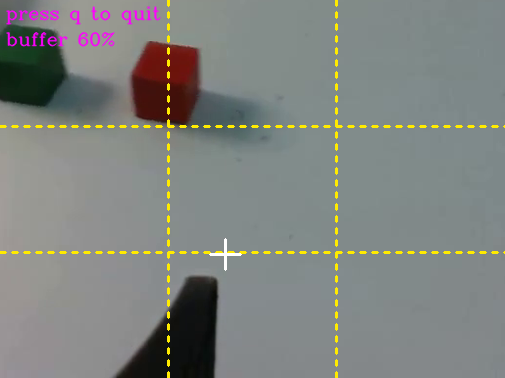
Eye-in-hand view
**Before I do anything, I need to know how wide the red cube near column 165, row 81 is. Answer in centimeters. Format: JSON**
{"answer_cm": 6.2}

